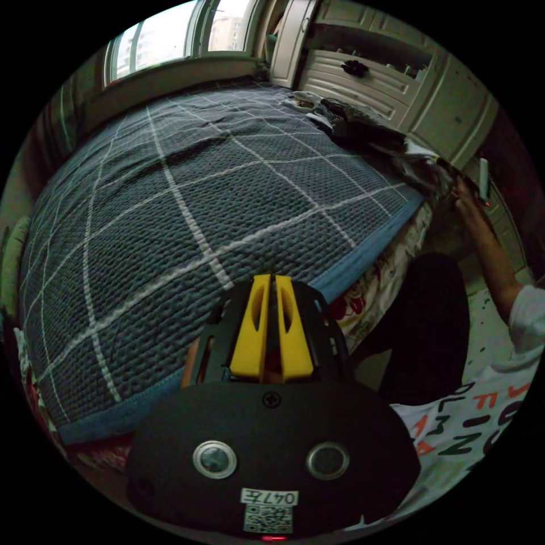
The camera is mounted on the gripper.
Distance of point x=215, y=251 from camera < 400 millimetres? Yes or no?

yes

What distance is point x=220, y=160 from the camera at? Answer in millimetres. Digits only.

268

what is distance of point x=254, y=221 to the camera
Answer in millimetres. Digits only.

214

